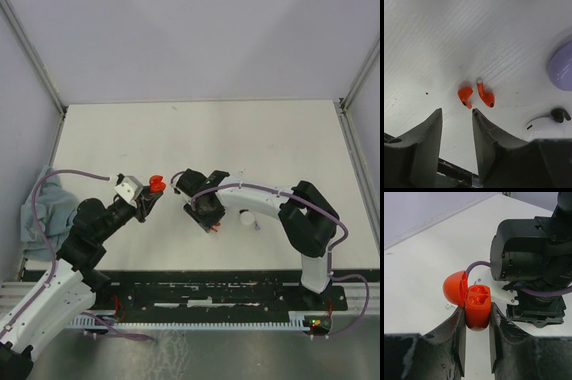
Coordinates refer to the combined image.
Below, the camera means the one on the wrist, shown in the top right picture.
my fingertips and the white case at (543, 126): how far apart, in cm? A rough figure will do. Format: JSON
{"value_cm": 11}
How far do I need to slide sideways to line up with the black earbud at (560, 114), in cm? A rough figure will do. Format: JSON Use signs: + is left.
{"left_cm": -12}
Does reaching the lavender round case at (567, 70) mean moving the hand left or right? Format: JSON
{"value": "right"}
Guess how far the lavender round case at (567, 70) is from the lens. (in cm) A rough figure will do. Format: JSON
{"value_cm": 13}
